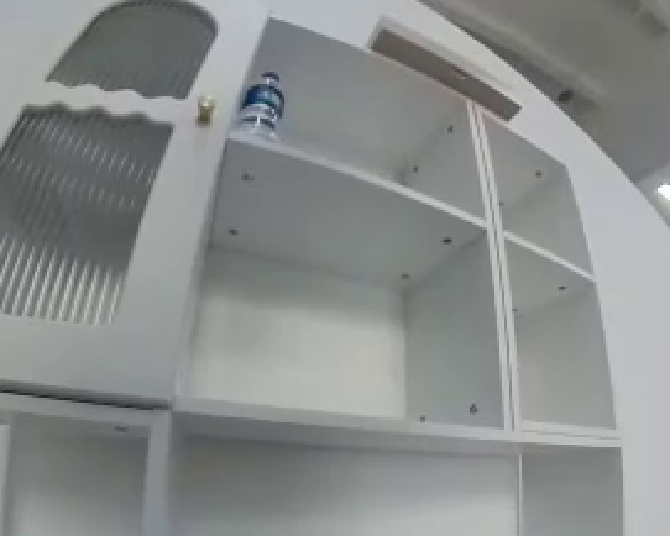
Input: is the small bottle at (263, 107) more distant from the lens than point (196, 164)
Write 1 for yes and 0 for no.
Output: 1
Input: Between point (33, 507) and point (154, 389), which is nearer the lens?
Output: Point (154, 389) is closer to the camera.
Input: So how far away from us is point (572, 161) in this picture, in mm?
Output: About 1350 mm.
